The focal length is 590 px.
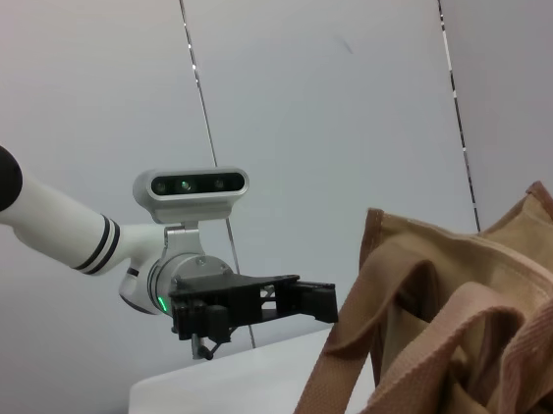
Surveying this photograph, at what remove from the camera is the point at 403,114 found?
3.253 feet

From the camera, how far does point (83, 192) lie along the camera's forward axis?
34.63 inches

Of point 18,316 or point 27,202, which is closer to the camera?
point 27,202

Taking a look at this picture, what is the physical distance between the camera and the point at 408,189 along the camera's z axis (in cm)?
100.6

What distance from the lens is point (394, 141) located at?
0.992m

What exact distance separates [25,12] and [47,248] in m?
0.438

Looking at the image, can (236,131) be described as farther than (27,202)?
Yes

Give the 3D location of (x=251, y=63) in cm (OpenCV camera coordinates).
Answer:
(-3.8, -22.3, 92.5)

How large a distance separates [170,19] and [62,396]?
0.590 meters

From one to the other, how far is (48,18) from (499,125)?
692mm

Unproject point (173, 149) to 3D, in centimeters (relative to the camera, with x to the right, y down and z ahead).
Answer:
(-15.7, -8.8, 90.6)

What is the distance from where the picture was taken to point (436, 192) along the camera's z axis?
3.339ft

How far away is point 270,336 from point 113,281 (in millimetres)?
276

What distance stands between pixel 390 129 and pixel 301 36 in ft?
0.692

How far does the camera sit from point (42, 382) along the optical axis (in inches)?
35.11

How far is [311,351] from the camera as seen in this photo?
3.051ft

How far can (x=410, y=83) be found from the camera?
0.990m

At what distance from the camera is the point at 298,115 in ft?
3.114

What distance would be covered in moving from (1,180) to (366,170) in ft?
2.000

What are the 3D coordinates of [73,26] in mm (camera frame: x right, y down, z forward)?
(-291, -258, 859)
